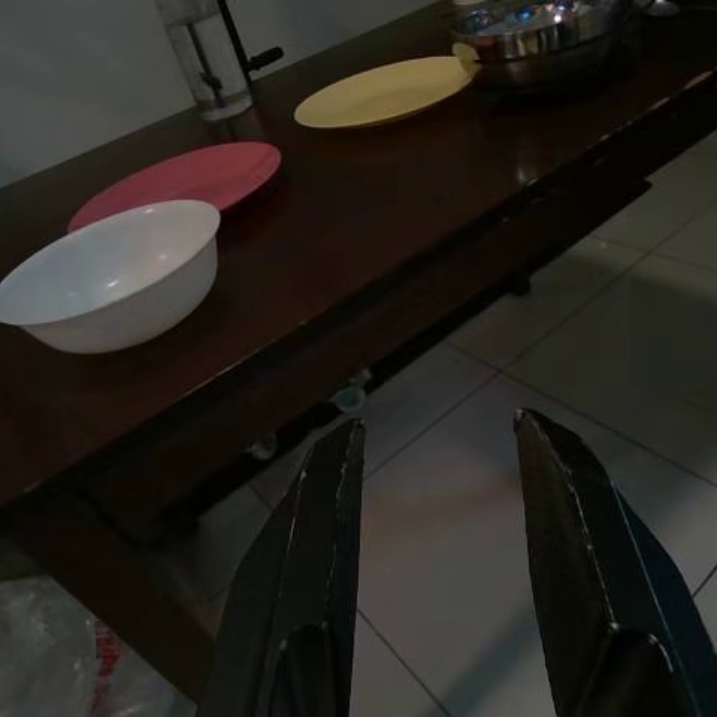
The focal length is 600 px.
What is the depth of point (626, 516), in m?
0.08
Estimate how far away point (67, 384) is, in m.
0.36
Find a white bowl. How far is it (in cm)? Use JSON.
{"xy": [117, 283], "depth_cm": 42.9}
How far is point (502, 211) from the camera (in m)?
0.42
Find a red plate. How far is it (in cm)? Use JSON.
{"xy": [220, 175], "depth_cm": 60.1}
